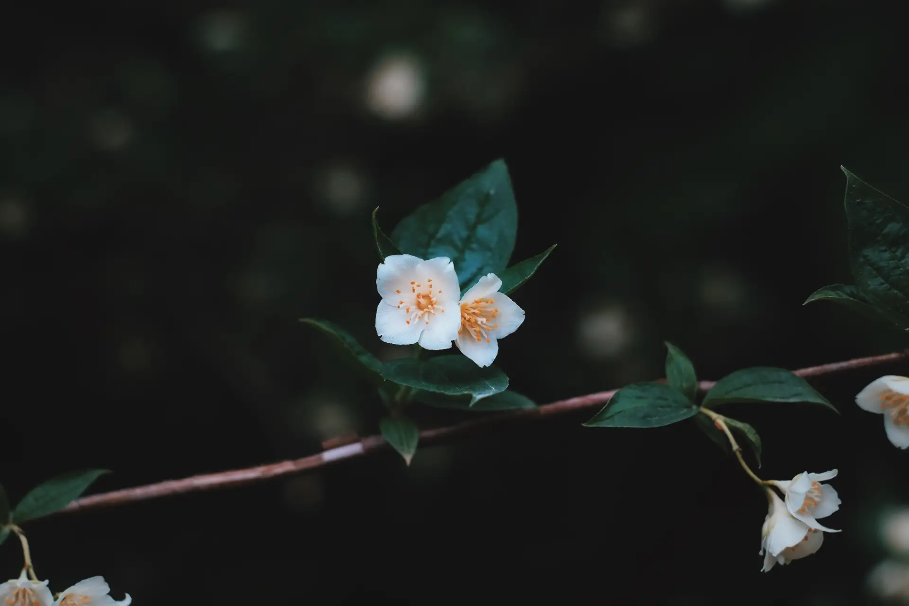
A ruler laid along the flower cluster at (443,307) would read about two inches.
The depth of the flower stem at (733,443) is sixteen inches.
